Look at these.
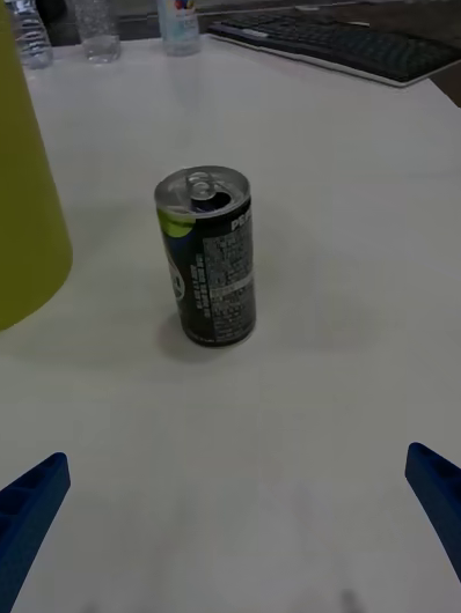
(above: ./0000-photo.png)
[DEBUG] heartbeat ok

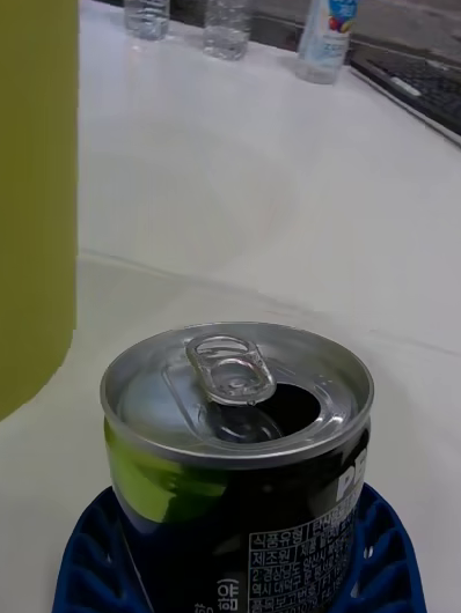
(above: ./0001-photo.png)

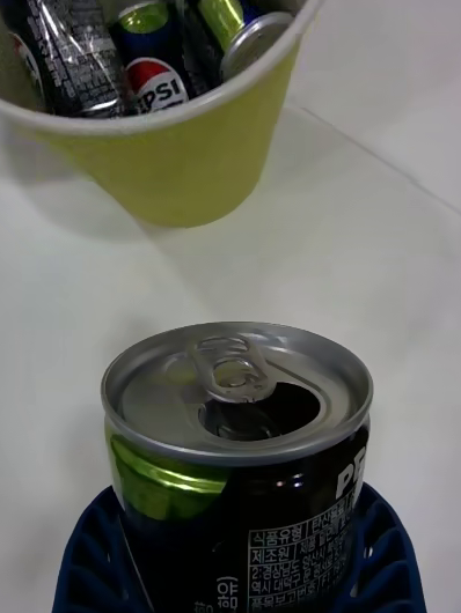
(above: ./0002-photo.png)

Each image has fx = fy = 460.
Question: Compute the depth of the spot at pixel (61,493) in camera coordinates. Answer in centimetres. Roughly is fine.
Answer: 38

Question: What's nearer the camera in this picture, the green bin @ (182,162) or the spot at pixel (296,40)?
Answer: spot at pixel (296,40)

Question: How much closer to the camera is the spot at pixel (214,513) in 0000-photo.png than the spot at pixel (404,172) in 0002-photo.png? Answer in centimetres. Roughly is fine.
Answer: 20

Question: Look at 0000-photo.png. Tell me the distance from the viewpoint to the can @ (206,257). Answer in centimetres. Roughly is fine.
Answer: 25

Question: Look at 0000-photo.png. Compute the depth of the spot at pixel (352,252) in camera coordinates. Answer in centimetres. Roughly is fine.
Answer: 36

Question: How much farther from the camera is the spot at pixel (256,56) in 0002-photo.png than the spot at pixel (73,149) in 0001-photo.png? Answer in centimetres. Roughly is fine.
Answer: 7

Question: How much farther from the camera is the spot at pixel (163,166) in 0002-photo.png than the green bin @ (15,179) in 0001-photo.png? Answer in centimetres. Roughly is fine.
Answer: 10

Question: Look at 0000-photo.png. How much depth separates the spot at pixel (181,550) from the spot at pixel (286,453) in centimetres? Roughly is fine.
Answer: 3

